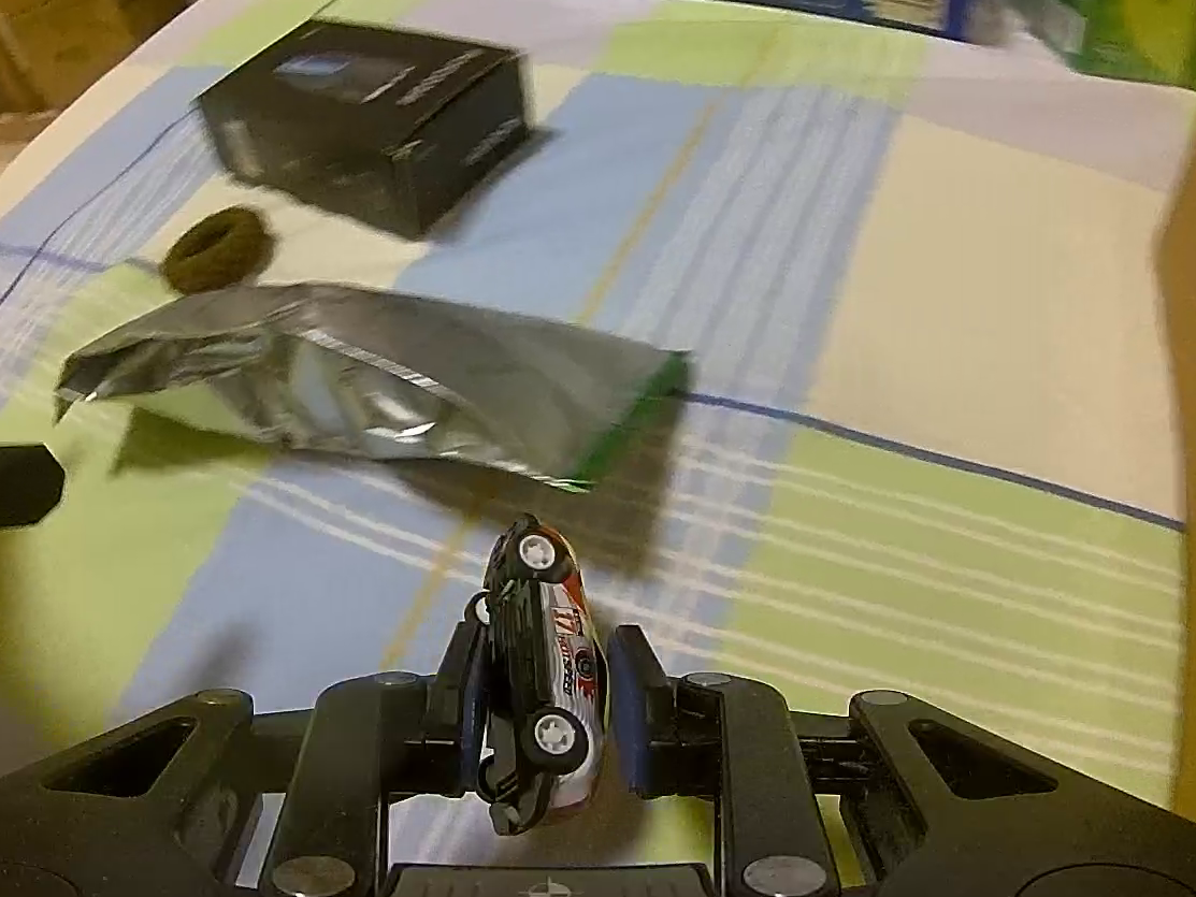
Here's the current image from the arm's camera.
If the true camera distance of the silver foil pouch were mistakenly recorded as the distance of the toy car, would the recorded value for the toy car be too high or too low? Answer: Too high.
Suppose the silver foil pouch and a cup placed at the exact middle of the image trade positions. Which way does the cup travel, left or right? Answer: Left.
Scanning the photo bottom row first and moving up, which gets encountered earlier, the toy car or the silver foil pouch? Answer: The toy car.
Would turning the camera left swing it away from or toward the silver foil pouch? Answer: Toward.
